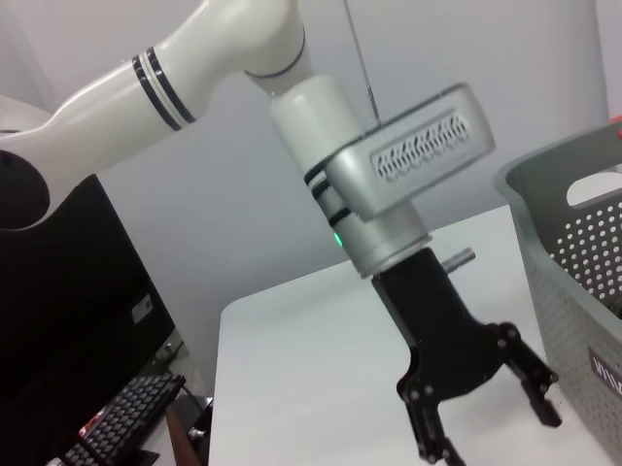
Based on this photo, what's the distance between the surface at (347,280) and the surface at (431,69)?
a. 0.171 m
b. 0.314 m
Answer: b
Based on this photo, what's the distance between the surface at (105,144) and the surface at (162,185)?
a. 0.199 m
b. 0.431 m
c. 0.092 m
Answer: b
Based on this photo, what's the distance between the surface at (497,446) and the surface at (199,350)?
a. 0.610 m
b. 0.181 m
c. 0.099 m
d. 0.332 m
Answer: a
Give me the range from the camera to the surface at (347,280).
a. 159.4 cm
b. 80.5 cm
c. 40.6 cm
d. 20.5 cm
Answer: b
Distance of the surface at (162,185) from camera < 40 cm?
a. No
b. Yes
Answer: a
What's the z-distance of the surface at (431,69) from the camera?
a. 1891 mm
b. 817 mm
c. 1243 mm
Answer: b
